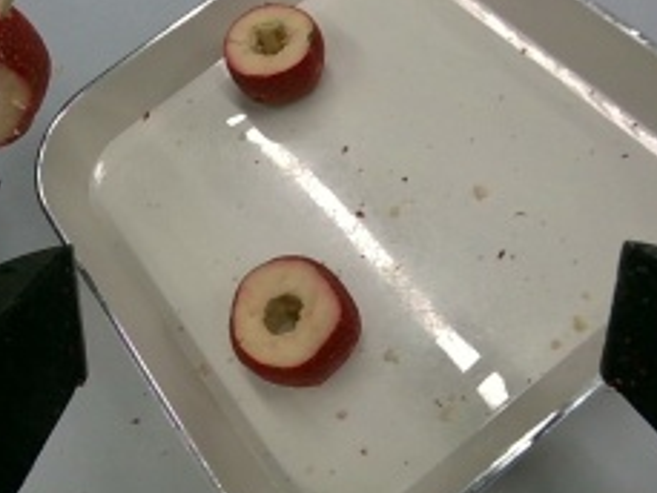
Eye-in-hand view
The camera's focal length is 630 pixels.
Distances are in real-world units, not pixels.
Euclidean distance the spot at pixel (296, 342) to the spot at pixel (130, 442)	5.7 centimetres
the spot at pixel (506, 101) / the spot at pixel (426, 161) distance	2.9 centimetres
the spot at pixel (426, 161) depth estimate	17.5 centimetres
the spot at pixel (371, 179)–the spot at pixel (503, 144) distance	3.7 centimetres
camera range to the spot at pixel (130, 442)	16.0 centimetres
